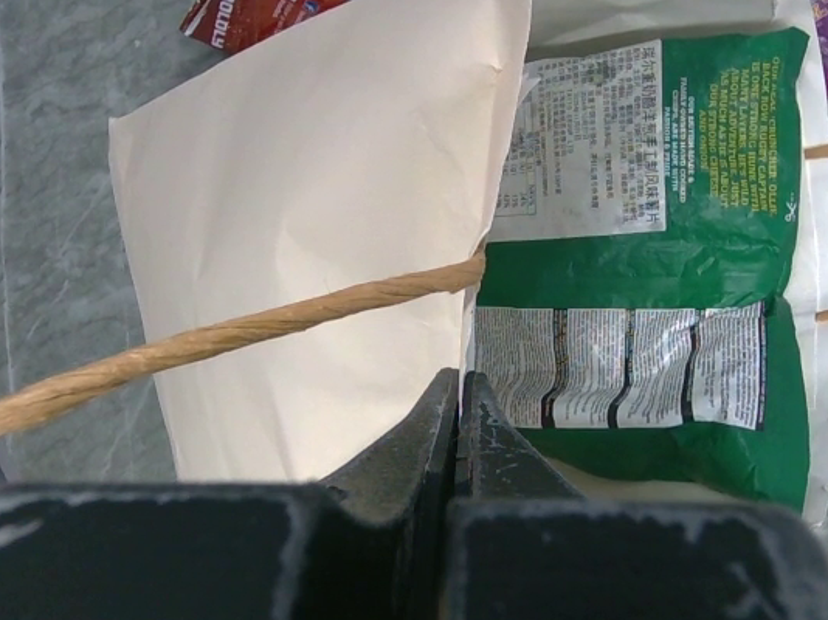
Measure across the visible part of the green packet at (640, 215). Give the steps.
Real span ≈ 17.3 cm
Opposite edges: (640, 46), (642, 480)
Apparent span = √((642 − 640)² + (480 − 46)²) = 434 px
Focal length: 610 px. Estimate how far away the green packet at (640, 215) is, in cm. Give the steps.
Distance = focal length × real span ÷ apparent span = 610 × 17.3 ÷ 434 = 24.3 cm
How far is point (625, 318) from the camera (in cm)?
25.3
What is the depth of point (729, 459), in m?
0.213
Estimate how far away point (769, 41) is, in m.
0.234
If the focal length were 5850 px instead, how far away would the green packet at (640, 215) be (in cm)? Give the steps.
Distance = focal length × real span ÷ apparent span = 5850 × 17.3 ÷ 434 = 233.2 cm
